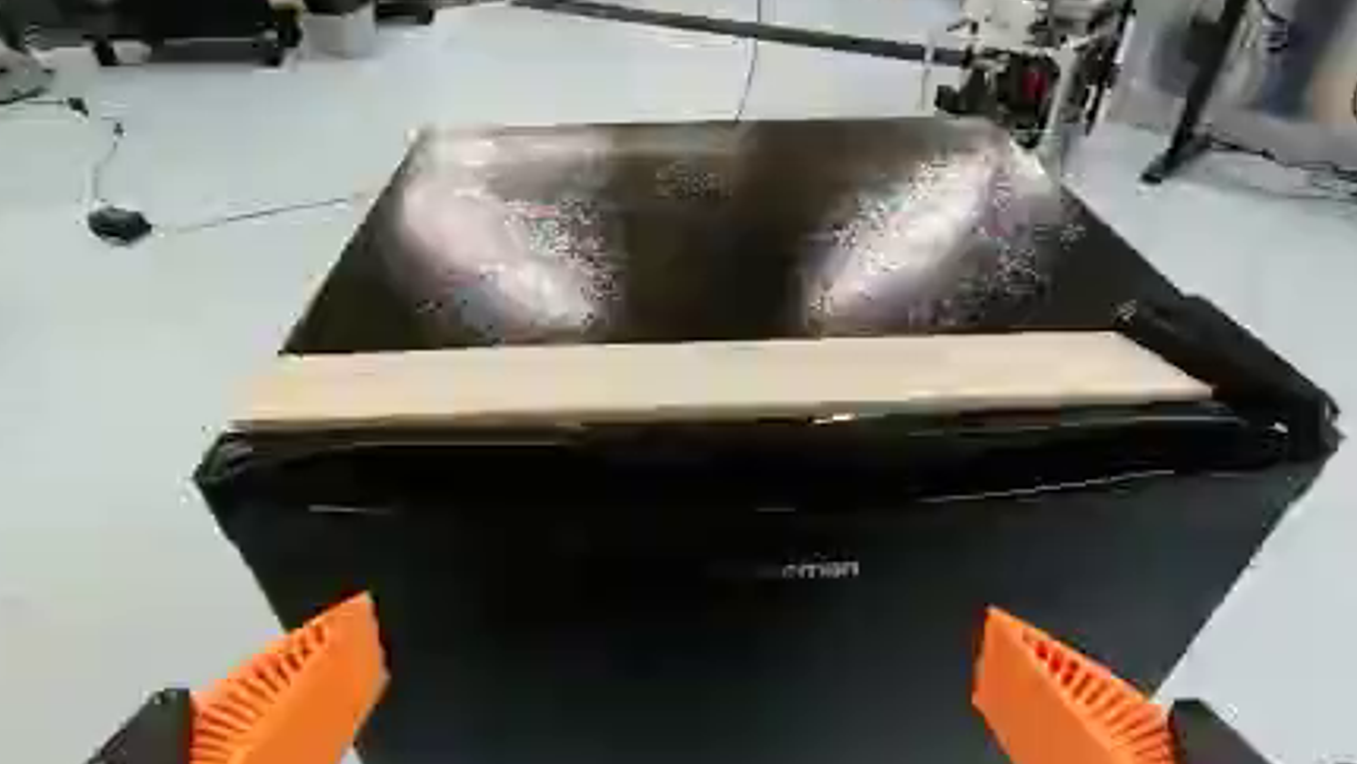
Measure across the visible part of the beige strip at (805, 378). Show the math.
True size ≈ 43.3 cm
Endpoints: (250, 393), (1171, 369)
Apparent size = √((1171 − 250)² + (393 − 369)²) = 921 px
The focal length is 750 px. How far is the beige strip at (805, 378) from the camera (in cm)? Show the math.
Depth = focal length × true size / apparent size = 750 × 43.3 / 921 = 35.3 cm
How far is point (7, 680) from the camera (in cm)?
110.3
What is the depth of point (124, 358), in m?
1.76
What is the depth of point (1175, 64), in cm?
278.2
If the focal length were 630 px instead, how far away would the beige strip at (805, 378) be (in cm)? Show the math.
Depth = focal length × true size / apparent size = 630 × 43.3 / 921 = 29.6 cm
